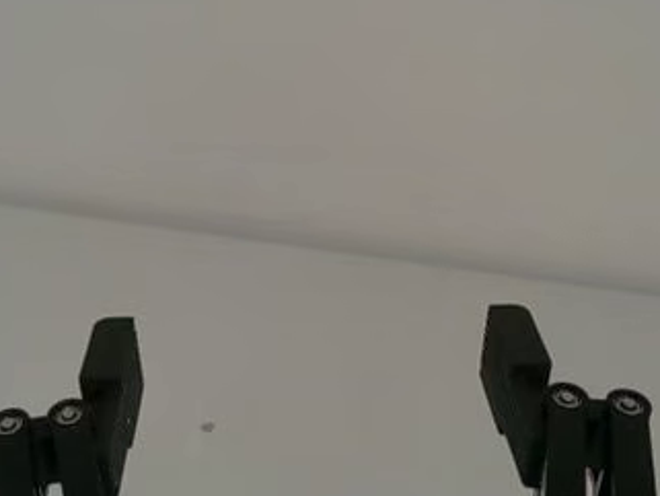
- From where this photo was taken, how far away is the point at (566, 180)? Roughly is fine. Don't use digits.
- Forty-three centimetres.
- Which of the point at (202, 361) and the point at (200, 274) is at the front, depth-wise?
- The point at (202, 361).
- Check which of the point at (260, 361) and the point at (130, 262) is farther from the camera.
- The point at (130, 262).
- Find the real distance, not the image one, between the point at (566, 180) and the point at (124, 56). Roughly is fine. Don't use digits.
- Twenty-five centimetres.
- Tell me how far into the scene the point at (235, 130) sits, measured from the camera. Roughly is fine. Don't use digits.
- Forty-five centimetres.
